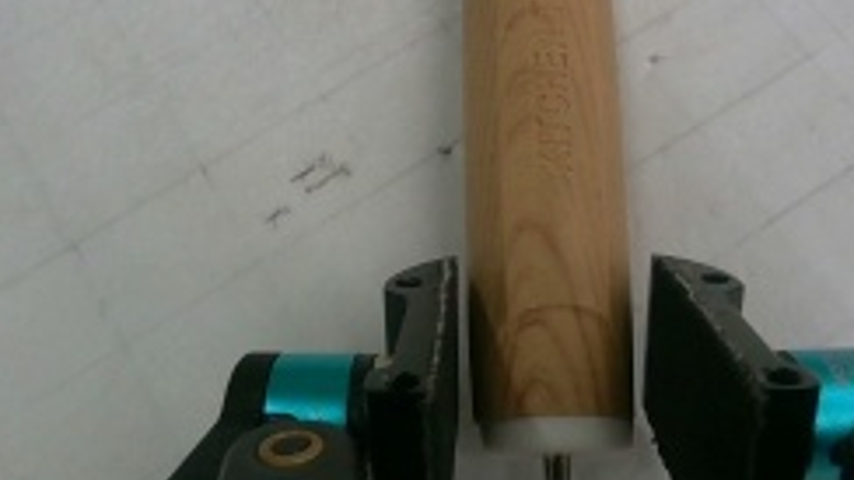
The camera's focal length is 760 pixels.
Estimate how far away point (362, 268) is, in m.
0.119
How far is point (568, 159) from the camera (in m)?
0.092
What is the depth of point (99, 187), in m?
0.124
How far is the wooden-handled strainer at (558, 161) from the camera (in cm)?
9.4
